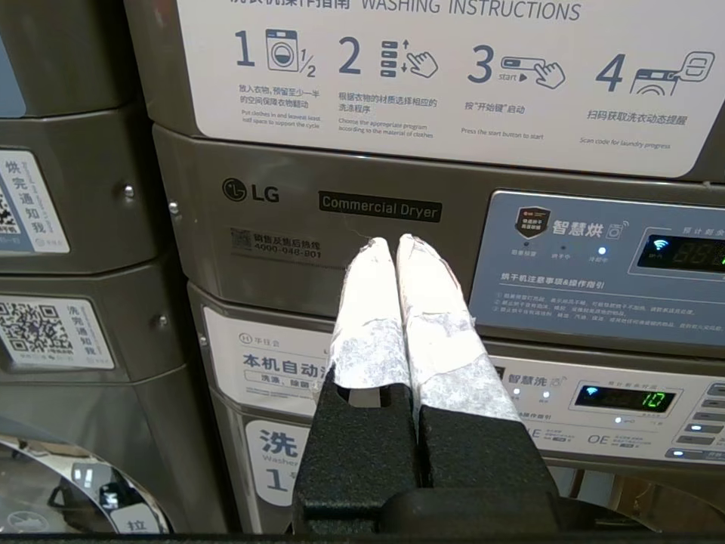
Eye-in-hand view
[request] What distance is the point at (x=149, y=143) from the camera at in cm? Leave out the unit.
[reply] 37.2
[request] Going by depth from the camera, is the point at (x=106, y=285) the nearer one relative to the point at (x=176, y=67)?
[reply] No
[request] Between the point at (x=227, y=330) and the point at (x=510, y=91), which is nearer the lens?
[reply] point at (x=510, y=91)
[request] Figure out whether the point at (x=561, y=152) or the point at (x=301, y=239) is nearer the camera.
[reply] point at (x=561, y=152)
[request] Measure the point at (x=149, y=143) to the point at (x=301, y=239), straight line. Answer in cm. Leave out the unit.
[reply] 14.9
